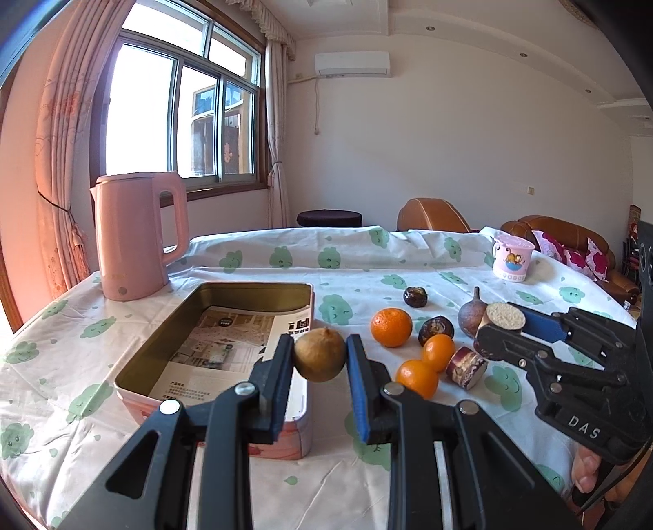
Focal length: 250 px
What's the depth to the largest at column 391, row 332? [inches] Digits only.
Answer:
9.7
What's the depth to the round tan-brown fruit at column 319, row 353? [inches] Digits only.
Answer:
4.1
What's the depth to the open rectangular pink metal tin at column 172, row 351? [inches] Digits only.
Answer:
8.8
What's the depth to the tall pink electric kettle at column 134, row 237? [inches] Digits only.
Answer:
12.8
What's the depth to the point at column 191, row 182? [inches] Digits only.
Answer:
55.3
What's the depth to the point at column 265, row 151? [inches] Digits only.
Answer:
86.1
